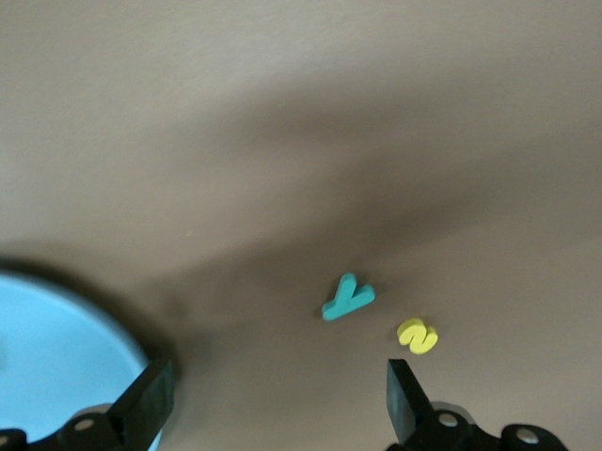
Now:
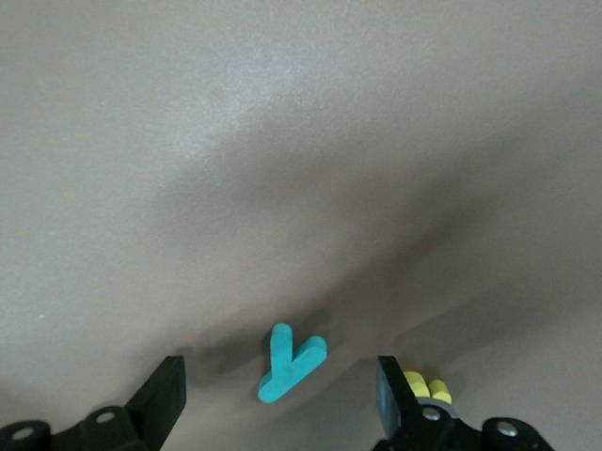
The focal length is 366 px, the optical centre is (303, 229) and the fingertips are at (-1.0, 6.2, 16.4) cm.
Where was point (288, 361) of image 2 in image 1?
[349, 297]
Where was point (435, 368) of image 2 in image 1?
[432, 318]
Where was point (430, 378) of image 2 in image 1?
[427, 323]
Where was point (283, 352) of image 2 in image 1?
[347, 291]
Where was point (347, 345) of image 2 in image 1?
[388, 294]
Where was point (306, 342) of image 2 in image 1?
[362, 287]
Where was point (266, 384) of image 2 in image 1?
[329, 309]
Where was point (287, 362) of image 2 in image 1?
[348, 297]
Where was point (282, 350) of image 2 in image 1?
[347, 290]
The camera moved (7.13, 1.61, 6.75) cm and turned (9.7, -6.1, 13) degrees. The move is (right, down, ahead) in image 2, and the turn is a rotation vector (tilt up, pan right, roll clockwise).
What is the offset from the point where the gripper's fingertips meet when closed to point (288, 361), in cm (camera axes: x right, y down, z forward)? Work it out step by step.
Same point in image 1: (349, 297)
Lens distortion: small
Without the rotation = (349, 297) rotated by (-9.7, 6.1, -13) degrees = (415, 348)
Shift in x = 415 - 288 = 127 px
Pixels from centre = 415 - 303 = 112 px
Depth = (focal length · move right - pixels from centre · move ahead) / shift = (366 · 7.13 - 112 · 6.75) / 127 = (2609.58 - 756) / 127 = 1853.58 / 127 = 14.6 cm
Right of the camera = (x - centre x) · depth / focal length = (288 - 303) · 14.6 / 366 = -0.6 cm
Down from the camera = (y - centre y) · depth / focal length = (361 - 229) · 14.6 / 366 = 5.3 cm
Offset = (right, down, depth) - fingertips = (-0.6, 5.3, 14.6) - (-1.0, 6.2, 16.4) = (0.4, -0.9, -1.8) cm
Between the fingers? maybe
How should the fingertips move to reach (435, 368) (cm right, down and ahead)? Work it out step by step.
Same point in image 1: (432, 318)
Lens distortion: small
Without the rotation = (432, 318) rotated by (-9.7, 6.1, -13) degrees = (512, 353)
Shift in x = 512 - 435 = 77 px
Pixels from centre = 512 - 303 = 209 px
Depth = (focal length · move right - pixels from centre · move ahead) / shift = (366 · 7.13 - 209 · 6.75) / 77 = (2609.58 - 1410.75) / 77 = 1198.83 / 77 = 15.6 cm
Right of the camera = (x - centre x) · depth / focal length = (435 - 303) · 15.6 / 366 = 5.6 cm
Down from the camera = (y - centre y) · depth / focal length = (368 - 229) · 15.6 / 366 = 5.9 cm
Offset = (right, down, depth) - fingertips = (5.6, 5.9, 15.6) - (-1.0, 6.2, 16.4) = (6.6, -0.3, -0.8) cm
Between the fingers? no
